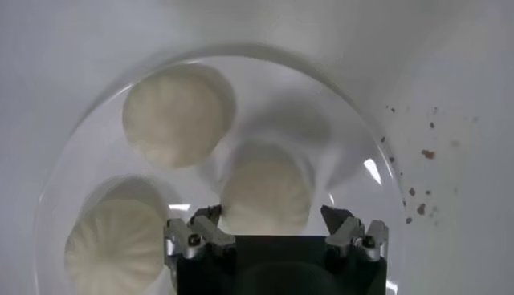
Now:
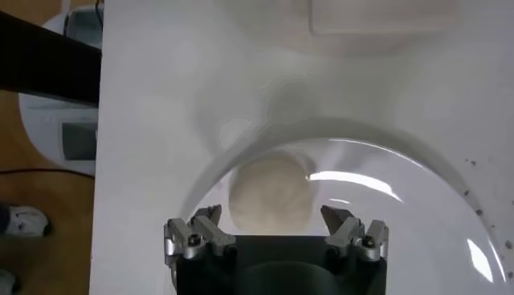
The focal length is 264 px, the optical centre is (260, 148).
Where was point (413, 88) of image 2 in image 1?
[346, 25]
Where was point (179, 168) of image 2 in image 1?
[72, 83]
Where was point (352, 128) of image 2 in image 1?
[279, 60]
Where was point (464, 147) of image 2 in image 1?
[387, 93]
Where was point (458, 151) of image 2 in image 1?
[381, 97]
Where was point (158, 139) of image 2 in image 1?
[47, 43]
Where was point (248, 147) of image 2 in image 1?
[159, 67]
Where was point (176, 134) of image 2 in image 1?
[71, 40]
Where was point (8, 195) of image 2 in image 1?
out of view
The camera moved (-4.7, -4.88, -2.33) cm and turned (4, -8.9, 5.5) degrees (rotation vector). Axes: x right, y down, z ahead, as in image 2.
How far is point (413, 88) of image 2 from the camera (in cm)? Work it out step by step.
Same point in image 1: (346, 25)
Lens distortion: small
Corrected for the turn = (346, 25) rotated by (-4, 8.9, -5.5) degrees = (378, 30)
Disparity in y = 30 - 88 = -58 px
Pixels from centre = 30 - 148 = -118 px
Depth = (focal length × move down - pixels from centre × move ahead) / disparity = (264 × (-4.88) - (-118) × (-2.33)) / (-58) = (-1288.32 - 274.94) / (-58) = -1563.26 / (-58) = 27.0 cm
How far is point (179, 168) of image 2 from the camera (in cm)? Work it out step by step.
Same point in image 1: (72, 83)
Lens distortion: small
Corrected for the turn = (72, 83) rotated by (-4, 8.9, -5.5) degrees = (126, 122)
Disparity in x = 126 - 179 = -53 px
Pixels from centre = 126 - 260 = -134 px
Depth = (focal length × move right - pixels from centre × move ahead) / disparity = (264 × (-4.7) - (-134) × (-2.33)) / (-53) = (-1240.8 - 312.22) / (-53) = -1553.02 / (-53) = 29.3 cm
